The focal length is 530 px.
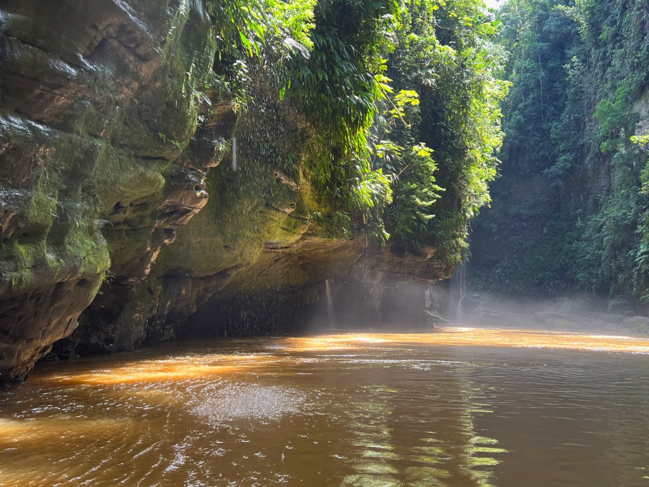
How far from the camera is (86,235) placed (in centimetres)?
561

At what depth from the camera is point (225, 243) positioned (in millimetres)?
10391

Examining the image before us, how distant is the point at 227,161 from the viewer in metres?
9.93

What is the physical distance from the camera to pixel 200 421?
3677mm

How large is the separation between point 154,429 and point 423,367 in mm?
3832

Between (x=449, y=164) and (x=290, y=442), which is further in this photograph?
(x=449, y=164)

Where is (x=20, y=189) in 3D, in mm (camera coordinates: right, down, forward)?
(-2519, -451, 4476)

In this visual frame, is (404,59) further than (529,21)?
No

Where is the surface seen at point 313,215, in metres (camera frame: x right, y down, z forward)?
(-0.25, -0.66, 12.28)

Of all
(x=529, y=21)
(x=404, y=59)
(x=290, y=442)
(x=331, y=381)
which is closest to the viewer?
(x=290, y=442)

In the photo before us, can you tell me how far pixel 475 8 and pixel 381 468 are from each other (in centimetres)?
2081

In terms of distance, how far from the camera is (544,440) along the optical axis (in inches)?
123

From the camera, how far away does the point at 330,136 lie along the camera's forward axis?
11243mm

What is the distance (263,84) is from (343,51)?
2109mm

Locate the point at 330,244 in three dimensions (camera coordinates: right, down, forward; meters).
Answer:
(0.18, 0.04, 14.36)

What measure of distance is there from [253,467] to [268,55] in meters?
7.71

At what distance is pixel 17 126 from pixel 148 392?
8.23ft

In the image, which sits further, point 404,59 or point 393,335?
point 404,59

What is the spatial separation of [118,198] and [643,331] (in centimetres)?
2090

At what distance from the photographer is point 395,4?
39.8ft

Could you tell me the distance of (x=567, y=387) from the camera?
5087 millimetres

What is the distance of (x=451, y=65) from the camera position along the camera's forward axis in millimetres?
18061

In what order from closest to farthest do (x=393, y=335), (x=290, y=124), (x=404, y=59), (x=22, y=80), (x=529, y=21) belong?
(x=22, y=80), (x=290, y=124), (x=393, y=335), (x=404, y=59), (x=529, y=21)
